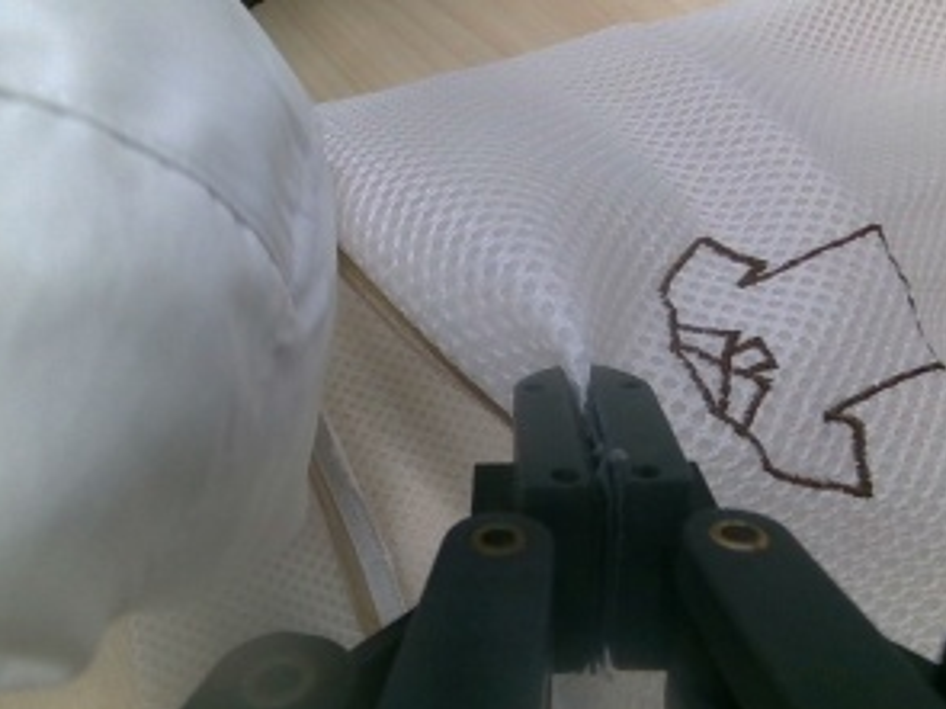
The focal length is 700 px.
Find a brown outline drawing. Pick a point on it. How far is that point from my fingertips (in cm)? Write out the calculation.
Where the fingertips would meet: pixel (570, 438), depth ≈ 11.2 cm
Brown outline drawing: pixel (755, 344), depth ≈ 18.0 cm
Ahead = object depth - fingertip depth = 18.0 - 11.2 = 6.8 cm
Right of the fingertips ≈ 5.4 cm
Down from the fingertips ≈ -1.9 cm
Straight-line distance = sqrt(ahead^2 + right^2 + down^2) = sqrt(6.8^2 + 5.4^2 + (-1.9)^2) = 8.9 cm
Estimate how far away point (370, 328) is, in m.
0.17
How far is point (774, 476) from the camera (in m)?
0.17
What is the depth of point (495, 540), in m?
0.07
